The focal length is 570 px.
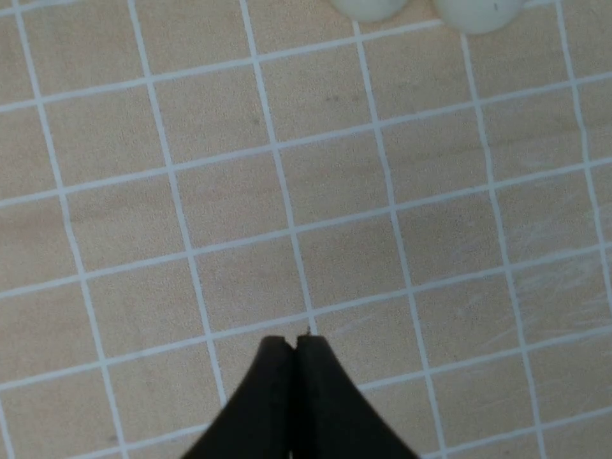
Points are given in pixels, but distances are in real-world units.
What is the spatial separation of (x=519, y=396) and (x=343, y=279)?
4.09 inches

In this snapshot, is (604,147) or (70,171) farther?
(604,147)

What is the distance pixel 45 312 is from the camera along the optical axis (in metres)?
0.248

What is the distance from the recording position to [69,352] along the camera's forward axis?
0.250 meters

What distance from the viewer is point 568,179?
11.10 inches

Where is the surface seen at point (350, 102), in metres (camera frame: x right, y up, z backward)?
(0.021, 0.058, -0.266)

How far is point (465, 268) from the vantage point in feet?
0.906

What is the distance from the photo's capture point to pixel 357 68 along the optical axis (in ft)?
0.872

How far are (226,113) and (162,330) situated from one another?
0.334 feet

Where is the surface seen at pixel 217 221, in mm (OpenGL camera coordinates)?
(-40, 4, -258)

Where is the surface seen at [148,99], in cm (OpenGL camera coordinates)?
(-7.0, 5.7, -25.3)

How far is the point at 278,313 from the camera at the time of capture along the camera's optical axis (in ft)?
0.865

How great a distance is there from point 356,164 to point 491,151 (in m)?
0.065

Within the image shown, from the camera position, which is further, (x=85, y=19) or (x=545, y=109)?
(x=545, y=109)

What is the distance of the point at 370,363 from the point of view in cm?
27.1

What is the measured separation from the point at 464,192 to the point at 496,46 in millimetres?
69

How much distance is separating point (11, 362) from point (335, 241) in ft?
0.501

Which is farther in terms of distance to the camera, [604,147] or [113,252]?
[604,147]

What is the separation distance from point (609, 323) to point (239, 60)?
0.711ft

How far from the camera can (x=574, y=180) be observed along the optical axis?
28.3 centimetres

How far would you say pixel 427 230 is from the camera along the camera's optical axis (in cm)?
27.3
